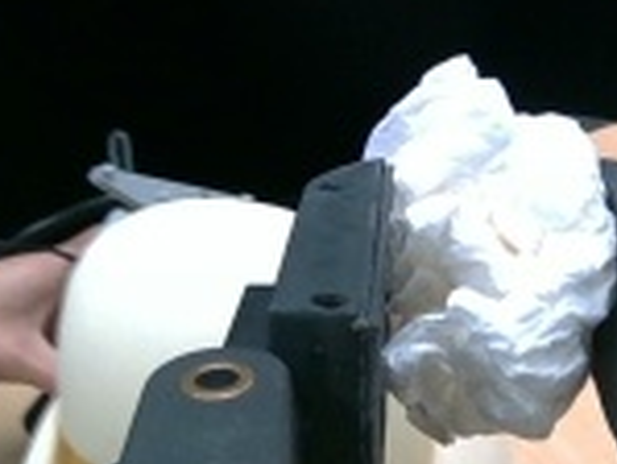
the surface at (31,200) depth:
127 centimetres.
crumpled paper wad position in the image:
(490,250)
